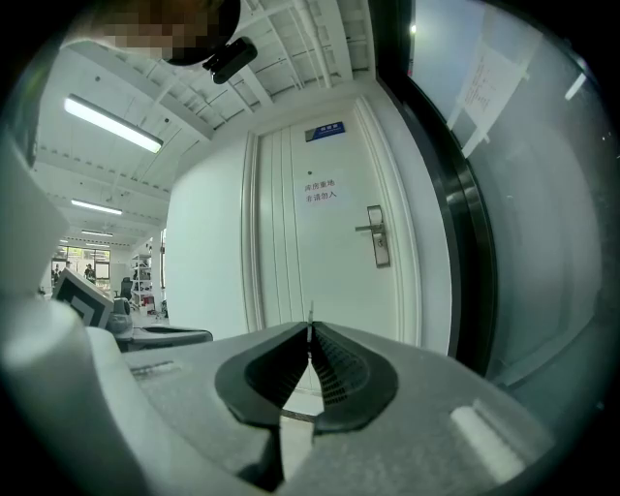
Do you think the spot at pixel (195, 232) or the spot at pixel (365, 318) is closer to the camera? The spot at pixel (365, 318) is nearer the lens.
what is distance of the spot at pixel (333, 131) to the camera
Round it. The spot at pixel (333, 131) sits about 86 centimetres away.
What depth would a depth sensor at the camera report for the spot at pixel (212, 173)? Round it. The camera is 117 centimetres from the spot at pixel (212, 173).
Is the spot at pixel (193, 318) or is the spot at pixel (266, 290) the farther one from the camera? The spot at pixel (193, 318) is deeper.
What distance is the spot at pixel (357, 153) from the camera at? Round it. 79 centimetres.
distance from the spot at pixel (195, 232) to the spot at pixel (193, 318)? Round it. Straight line: 79 centimetres.
